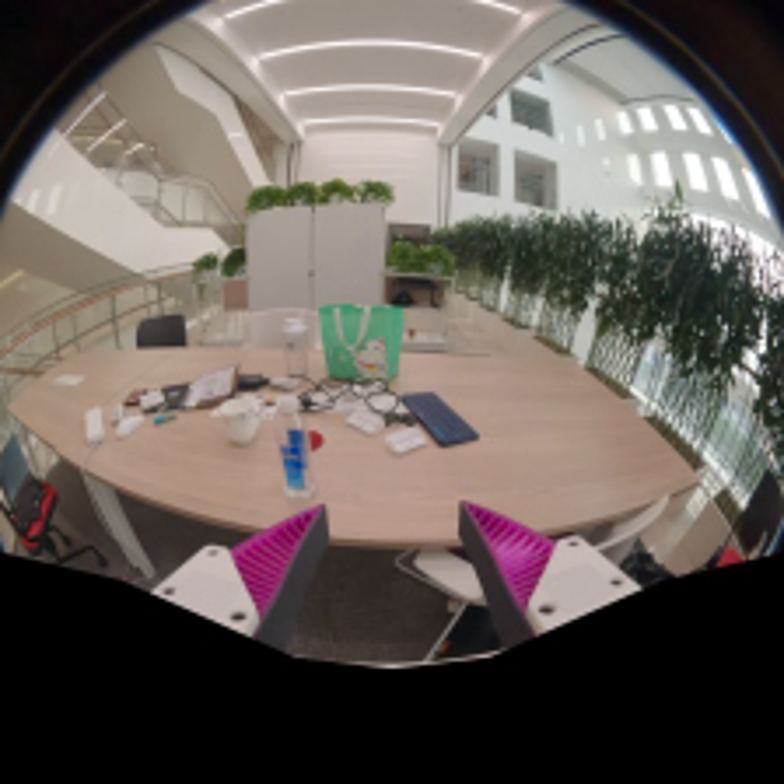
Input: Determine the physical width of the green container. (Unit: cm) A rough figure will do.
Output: 27
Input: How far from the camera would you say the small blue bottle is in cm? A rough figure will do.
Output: 52
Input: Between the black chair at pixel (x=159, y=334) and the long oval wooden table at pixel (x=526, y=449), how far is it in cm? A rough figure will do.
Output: 232
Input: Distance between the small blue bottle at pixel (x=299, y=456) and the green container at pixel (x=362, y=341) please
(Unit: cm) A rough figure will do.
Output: 58
